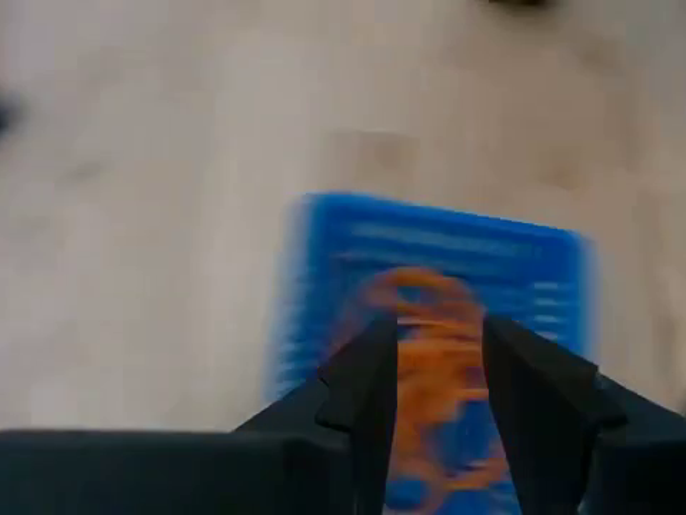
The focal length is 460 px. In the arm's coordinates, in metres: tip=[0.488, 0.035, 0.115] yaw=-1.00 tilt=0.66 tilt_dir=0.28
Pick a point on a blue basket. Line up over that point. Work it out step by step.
Blue basket: pixel (519, 262)
Spot straight below the gripper: (371, 368)
Offset right in the picture ≈ 0.060 m
Offset up in the picture ≈ 0.046 m
Picture right, in the arm's axes = (cos(yaw), sin(yaw)) = (cos(-1.00), sin(-1.00)) = (0.540, -0.841)
Picture up, in the arm's axes = (-sin(yaw), cos(yaw)) = (0.841, 0.540)
Move = offset right × picture right + offset up × picture up = 0.060 × (0.540, -0.841) + 0.046 × (0.841, 0.540) = (0.071, -0.026) m
Goal = tip + move = (0.488, 0.035) + (0.071, -0.026) = (0.559, 0.009) m
Distance to move = √(0.071² + (-0.026)²) = 0.076 m
Lined up already (within 0.02 m)? 0.076 ≥ 0.02, so no
